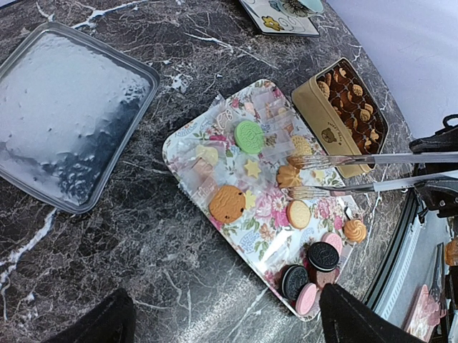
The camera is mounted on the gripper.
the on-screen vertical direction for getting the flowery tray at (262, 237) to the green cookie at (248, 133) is up
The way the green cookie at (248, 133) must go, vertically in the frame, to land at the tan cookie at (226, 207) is down.
